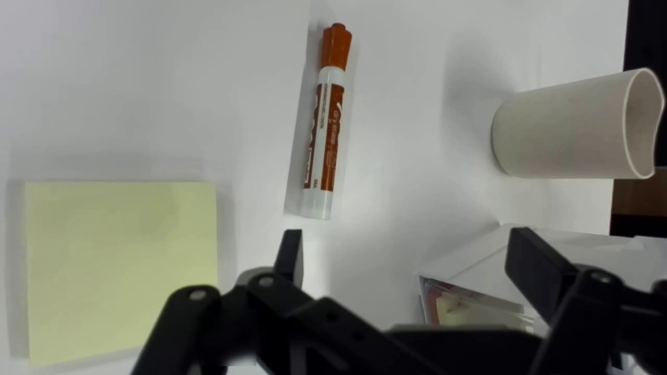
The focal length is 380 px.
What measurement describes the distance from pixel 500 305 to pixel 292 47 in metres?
0.199

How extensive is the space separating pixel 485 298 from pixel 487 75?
198 millimetres

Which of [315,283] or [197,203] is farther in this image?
[315,283]

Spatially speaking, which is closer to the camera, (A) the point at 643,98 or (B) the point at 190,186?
(B) the point at 190,186

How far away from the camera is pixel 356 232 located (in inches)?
10.27

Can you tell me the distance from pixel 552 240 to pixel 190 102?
27.3cm

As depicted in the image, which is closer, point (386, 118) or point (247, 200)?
point (247, 200)

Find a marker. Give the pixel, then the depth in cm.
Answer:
[326,125], 22.4 cm

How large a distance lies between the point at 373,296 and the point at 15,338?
196 mm

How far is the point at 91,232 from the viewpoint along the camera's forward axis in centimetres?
16.6

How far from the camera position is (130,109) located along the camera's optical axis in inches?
7.10

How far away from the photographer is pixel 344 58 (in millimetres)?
232

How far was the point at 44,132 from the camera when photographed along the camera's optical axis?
163 mm

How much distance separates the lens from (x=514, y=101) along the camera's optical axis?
0.329 metres

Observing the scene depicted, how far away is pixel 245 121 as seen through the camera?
0.213 meters

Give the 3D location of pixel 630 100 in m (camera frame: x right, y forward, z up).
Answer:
(0.232, 0.302, 0.071)

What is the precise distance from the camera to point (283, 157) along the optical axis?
0.226 m

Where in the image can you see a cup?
[560,129]

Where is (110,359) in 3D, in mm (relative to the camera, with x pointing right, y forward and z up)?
(-107, 180, -80)
